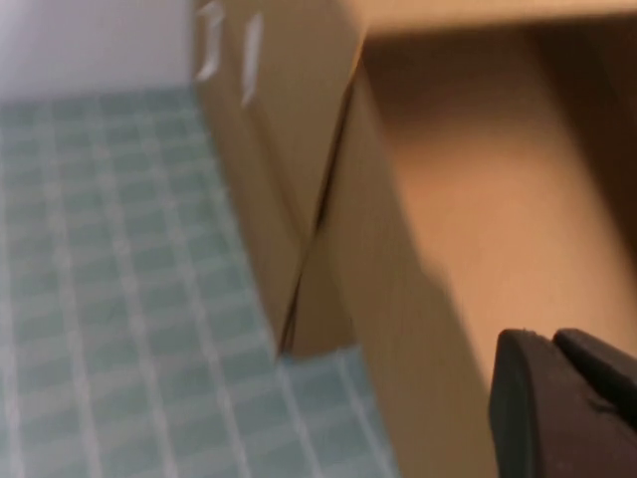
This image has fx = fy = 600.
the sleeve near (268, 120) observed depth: 407 mm
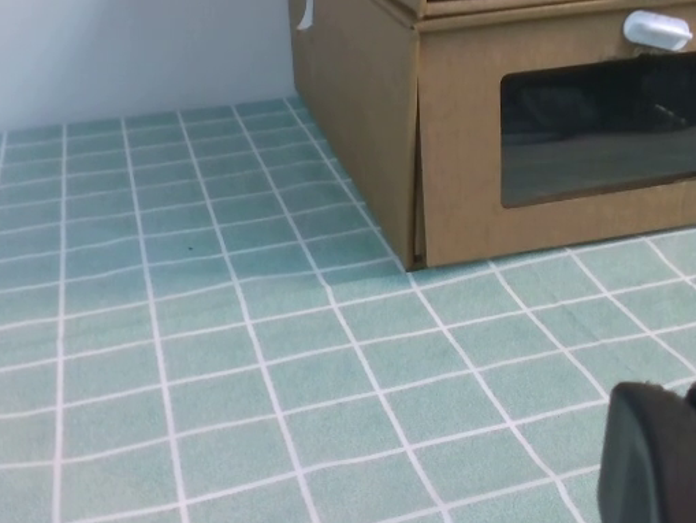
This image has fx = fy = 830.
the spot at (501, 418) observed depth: 368 mm
